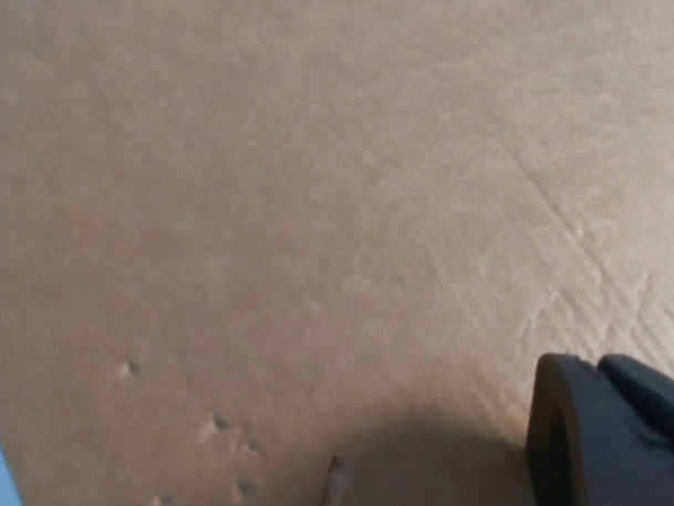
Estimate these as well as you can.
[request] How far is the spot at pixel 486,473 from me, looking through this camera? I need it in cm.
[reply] around 12.0 centimetres
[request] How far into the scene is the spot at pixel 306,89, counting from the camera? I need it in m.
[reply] around 0.161 metres
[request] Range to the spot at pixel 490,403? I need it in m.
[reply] around 0.128 metres
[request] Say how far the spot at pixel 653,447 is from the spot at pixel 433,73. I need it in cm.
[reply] around 11.1 centimetres
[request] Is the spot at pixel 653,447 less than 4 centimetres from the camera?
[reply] no
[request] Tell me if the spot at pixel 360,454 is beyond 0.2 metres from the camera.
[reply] no
